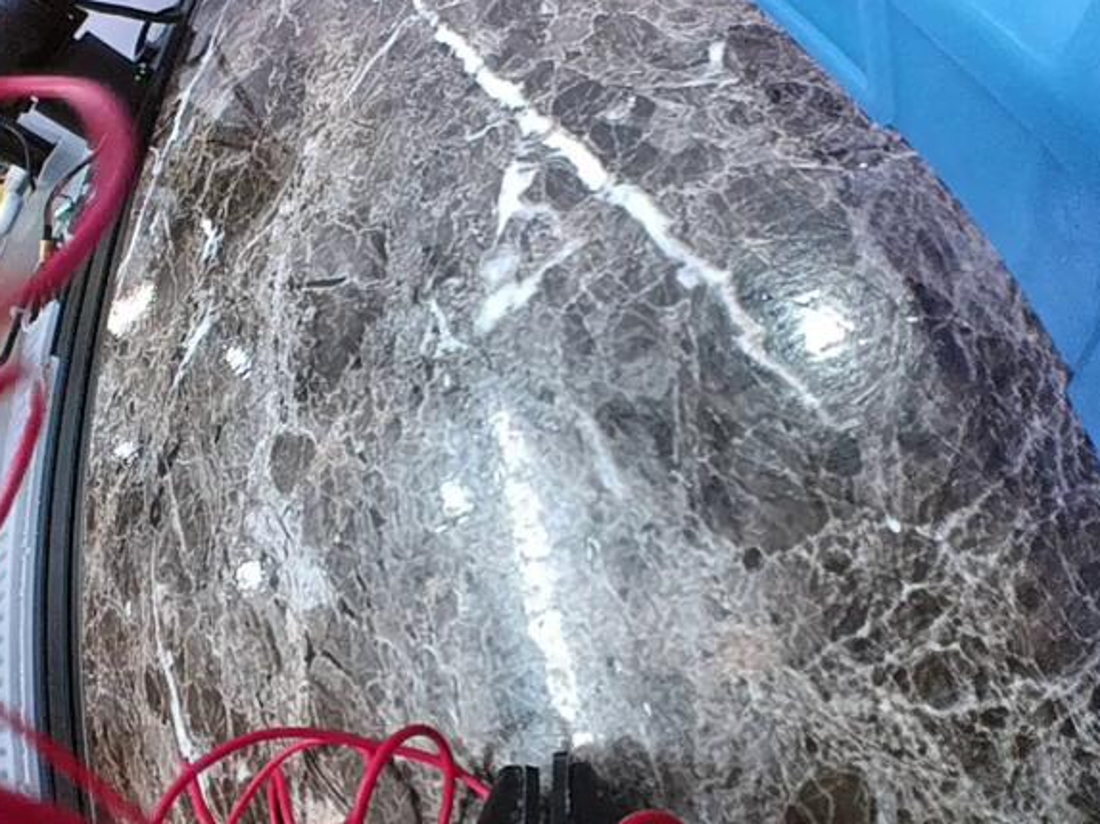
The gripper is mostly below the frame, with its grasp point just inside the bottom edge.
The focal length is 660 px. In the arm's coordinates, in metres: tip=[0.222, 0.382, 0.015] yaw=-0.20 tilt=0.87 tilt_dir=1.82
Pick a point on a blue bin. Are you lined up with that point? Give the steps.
Blue bin: at (1035, 98)
Spot straight below the gripper: (560, 785)
Error right in the picture ≈ 0.071 m
Error up in the picture ≈ 0.057 m
Picture right, in the arm's axes = (cos(yaw), sin(yaw)) = (cos(-0.20), sin(-0.20)) = (0.980, -0.199)
Picture up, in the arm's axes = (-sin(yaw), cos(yaw)) = (0.199, 0.980)
Move = error right * picture right + error up * picture up = 0.071 * (0.980, -0.199) + 0.057 * (0.199, 0.980) = (0.081, 0.042) m
New position = tip + move = (0.222, 0.382) + (0.081, 0.042) = (0.303, 0.424) m
Distance to move = sqrt(0.081^2 + 0.042^2) = 0.091 m
Lined up (within 0.02 m)? 0.091 >= 0.02, so no
